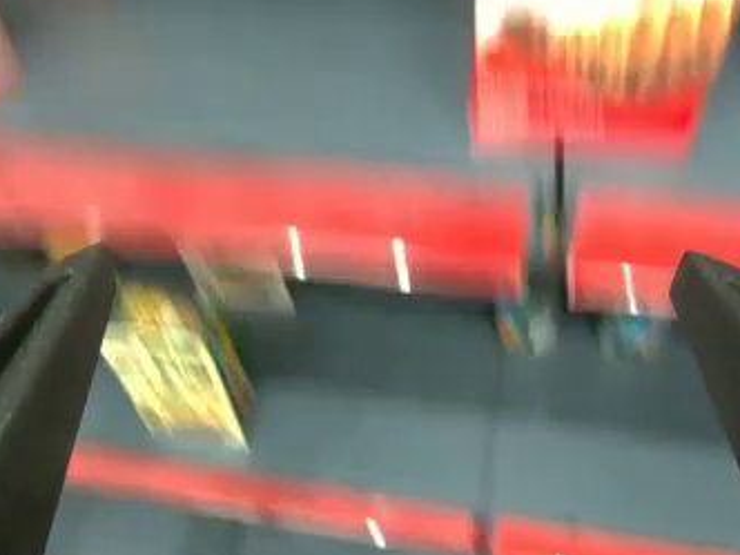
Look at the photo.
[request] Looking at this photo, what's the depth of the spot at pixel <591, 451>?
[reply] 64.2 centimeters.
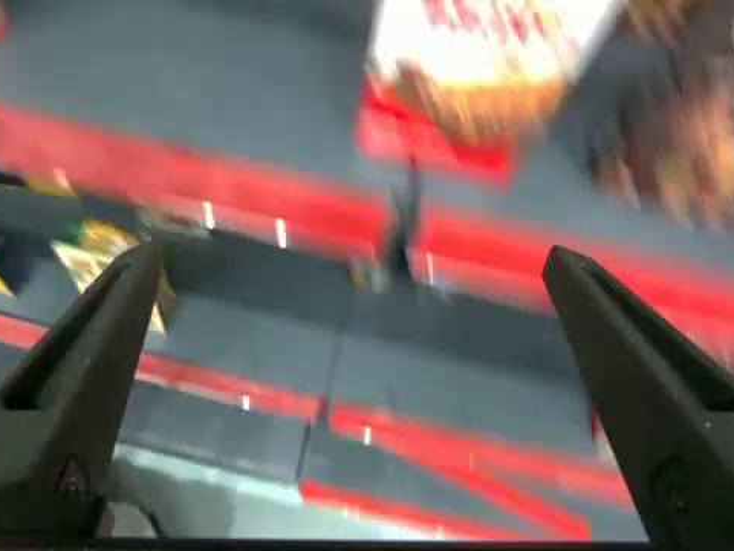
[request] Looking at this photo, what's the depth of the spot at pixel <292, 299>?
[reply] 68.2 centimeters.
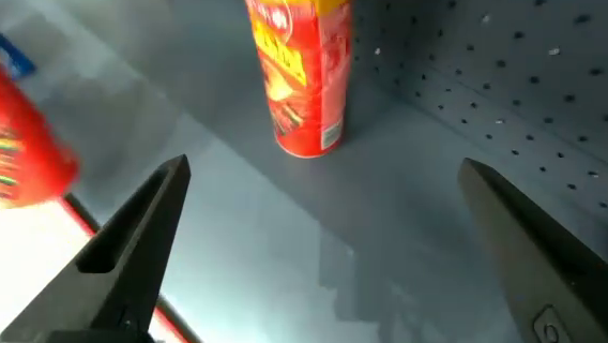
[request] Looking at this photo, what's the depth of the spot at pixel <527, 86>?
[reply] 22.4 centimeters.
